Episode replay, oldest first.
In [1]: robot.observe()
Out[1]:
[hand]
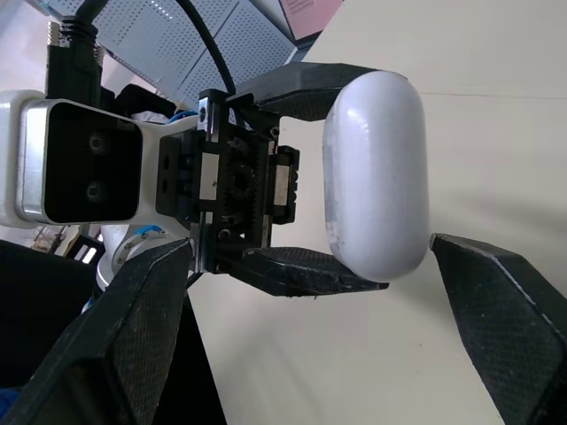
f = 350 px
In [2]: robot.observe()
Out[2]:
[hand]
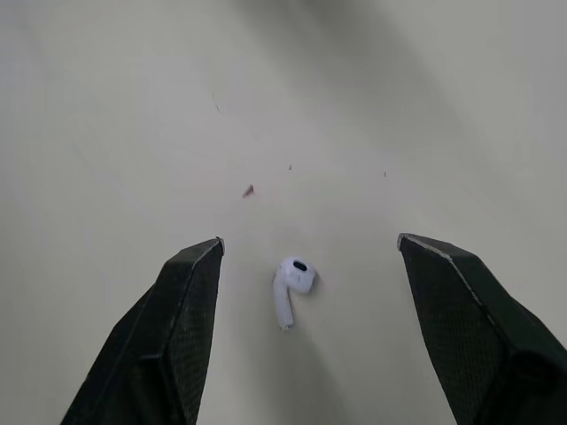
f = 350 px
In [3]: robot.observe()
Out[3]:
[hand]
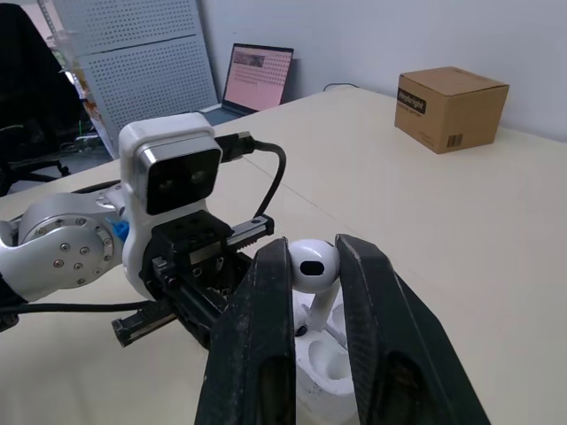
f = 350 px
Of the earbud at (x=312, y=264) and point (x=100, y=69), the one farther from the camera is point (x=100, y=69).
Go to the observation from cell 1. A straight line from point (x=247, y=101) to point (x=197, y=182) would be 0.038 m long.
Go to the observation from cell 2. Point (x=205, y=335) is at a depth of 0.082 m.
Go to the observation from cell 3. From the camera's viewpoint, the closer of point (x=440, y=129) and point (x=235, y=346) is point (x=235, y=346).
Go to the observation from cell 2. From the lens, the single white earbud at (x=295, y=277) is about 0.131 m away.
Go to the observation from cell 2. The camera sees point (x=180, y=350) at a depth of 0.065 m.
